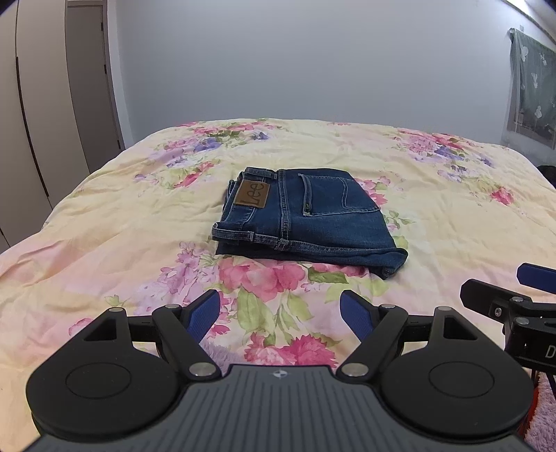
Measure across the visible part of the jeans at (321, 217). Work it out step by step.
Physical size ≈ 26.5 cm
Edge pixels: (224, 204), (386, 227)
Size in pixels = √((386 − 224)² + (227 − 204)²) = 164 px
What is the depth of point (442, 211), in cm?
44.1
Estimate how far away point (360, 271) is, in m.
0.33
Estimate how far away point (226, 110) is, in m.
2.19
